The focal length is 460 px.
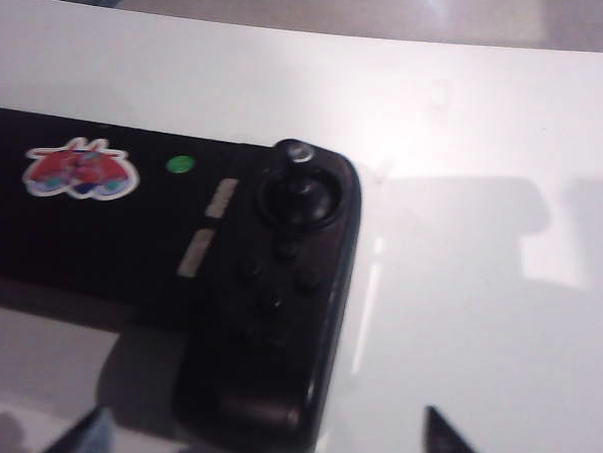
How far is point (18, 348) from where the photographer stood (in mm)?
170

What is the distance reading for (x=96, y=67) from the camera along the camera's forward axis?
27.9 centimetres

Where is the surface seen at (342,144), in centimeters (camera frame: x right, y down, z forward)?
(2.0, -4.1, 22.8)

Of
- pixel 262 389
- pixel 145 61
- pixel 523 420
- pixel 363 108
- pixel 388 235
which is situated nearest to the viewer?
pixel 262 389

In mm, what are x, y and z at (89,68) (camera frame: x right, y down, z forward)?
(-126, -94, 279)

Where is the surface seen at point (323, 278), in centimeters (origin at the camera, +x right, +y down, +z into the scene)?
(0.6, 1.5, 13.5)

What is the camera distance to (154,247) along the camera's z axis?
0.524ft

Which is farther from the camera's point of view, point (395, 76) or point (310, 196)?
point (395, 76)

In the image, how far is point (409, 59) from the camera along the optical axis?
0.888ft

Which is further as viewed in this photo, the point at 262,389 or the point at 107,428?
the point at 262,389

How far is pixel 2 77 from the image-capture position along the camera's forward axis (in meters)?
0.28

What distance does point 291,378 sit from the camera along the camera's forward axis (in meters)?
0.12

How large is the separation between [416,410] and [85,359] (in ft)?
0.38

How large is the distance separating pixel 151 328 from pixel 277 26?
1658 millimetres

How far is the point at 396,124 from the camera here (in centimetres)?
23.5

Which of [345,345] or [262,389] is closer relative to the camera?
[262,389]

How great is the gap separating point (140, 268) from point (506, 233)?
14.4cm

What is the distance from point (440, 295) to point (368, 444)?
6.1 centimetres

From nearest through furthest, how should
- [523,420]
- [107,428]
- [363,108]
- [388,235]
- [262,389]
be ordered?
[107,428]
[262,389]
[523,420]
[388,235]
[363,108]

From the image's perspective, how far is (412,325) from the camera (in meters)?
0.17

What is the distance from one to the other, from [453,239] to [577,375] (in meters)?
0.07

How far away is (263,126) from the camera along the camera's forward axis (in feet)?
0.78

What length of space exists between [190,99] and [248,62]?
0.04m
